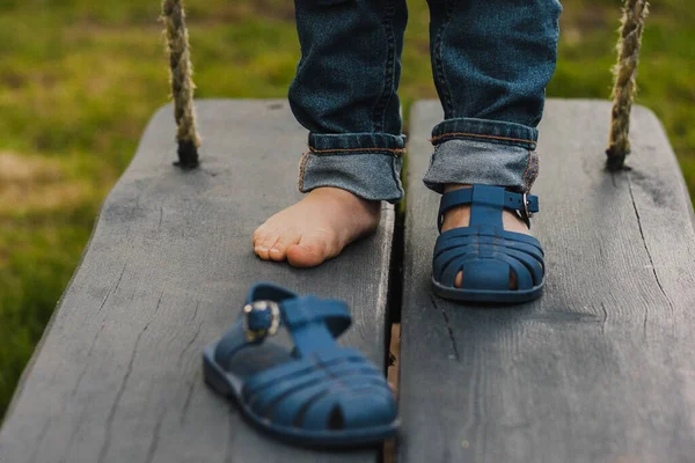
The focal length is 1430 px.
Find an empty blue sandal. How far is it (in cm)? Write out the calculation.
Pixel: (300, 374)
Edge pixels: (233, 325), (393, 434)
Size in the image = √((393 − 233)² + (434 − 325)²) = 194 px
Physical size ≈ 10.0 cm
Distance from the camera = focal length × physical size / size in the image = 1430 × 10.0 / 194 = 73.7 cm
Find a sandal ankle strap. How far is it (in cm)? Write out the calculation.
Pixel: (489, 199)
Edge pixels: (441, 199), (538, 201)
Size in the image = √((538 − 441)² + (201 − 199)²) = 97 px
Physical size ≈ 6.0 cm
Distance from the camera = focal length × physical size / size in the image = 1430 × 6.0 / 97 = 88.5 cm
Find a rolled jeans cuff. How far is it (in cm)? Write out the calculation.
Pixel: (483, 154)
Edge pixels: (432, 154), (536, 155)
Size in the image = √((536 − 432)² + (155 − 154)²) = 104 px
Physical size ≈ 6.6 cm
Distance from the camera = focal length × physical size / size in the image = 1430 × 6.6 / 104 = 90.8 cm
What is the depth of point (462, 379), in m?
0.788
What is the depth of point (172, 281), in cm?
88.9
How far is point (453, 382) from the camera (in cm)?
78.5
